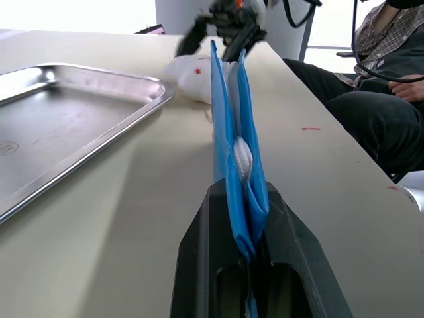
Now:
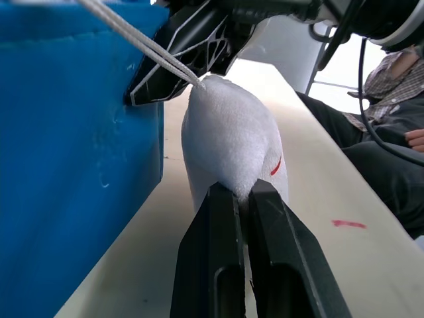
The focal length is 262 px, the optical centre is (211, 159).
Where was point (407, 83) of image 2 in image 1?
[390, 36]
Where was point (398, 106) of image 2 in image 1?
[383, 59]
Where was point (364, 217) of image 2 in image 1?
[321, 125]
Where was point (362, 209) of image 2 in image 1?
[320, 121]
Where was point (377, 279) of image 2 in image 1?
[322, 147]
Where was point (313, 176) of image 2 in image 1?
[291, 108]
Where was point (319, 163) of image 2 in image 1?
[296, 101]
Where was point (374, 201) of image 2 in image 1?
[329, 117]
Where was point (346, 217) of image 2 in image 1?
[310, 126]
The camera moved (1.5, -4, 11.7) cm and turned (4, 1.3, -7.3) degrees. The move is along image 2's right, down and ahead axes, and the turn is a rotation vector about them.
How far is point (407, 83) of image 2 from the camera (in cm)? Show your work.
In image 1: (390, 36)
Lens distortion: too large to triangulate
Depth by eye ~ 94.6 cm
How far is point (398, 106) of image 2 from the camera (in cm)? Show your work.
In image 1: (383, 59)
Lens distortion: small
Without the rotation = (383, 59) rotated by (-4, -1.3, 7.3) degrees = (381, 102)
Shift in x = 381 - 398 = -17 px
Pixels from centre = 381 - 211 = 170 px
Depth = (focal length * move right - pixels from centre * move ahead) / shift = (262 * 1.5 - 170 * 11.7) / (-17) = (393 - 1989) / (-17) = -1596 / (-17) = 93.9 cm
